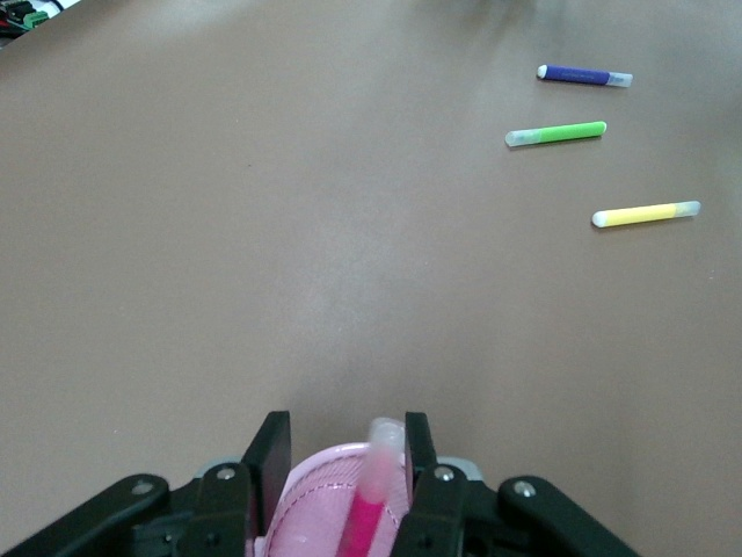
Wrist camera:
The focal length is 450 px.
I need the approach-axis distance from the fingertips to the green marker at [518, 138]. 33.1cm.
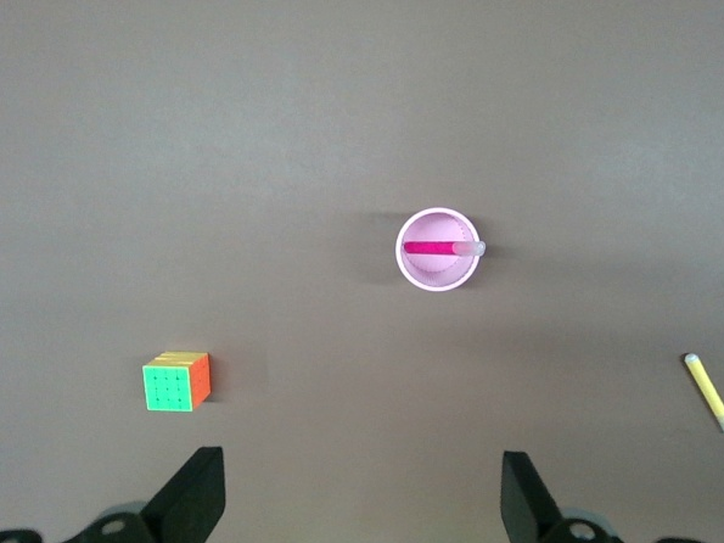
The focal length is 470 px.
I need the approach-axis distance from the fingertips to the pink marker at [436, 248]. 39.3cm.
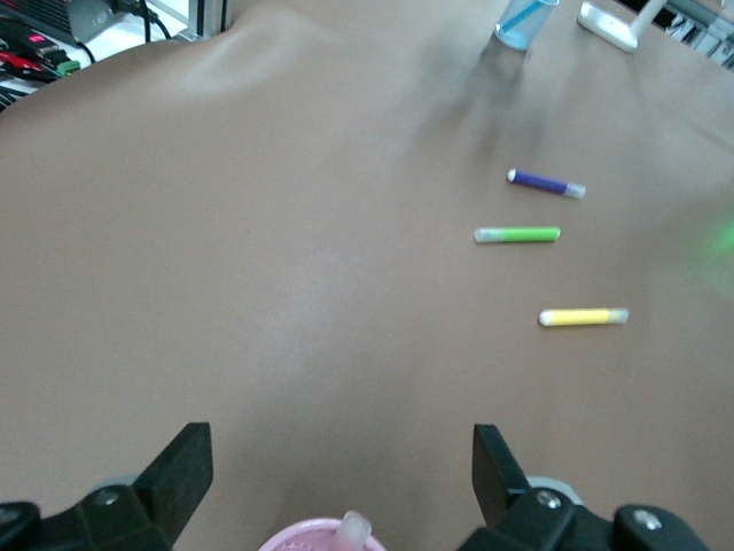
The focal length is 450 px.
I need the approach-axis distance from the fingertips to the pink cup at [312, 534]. 6.6cm.
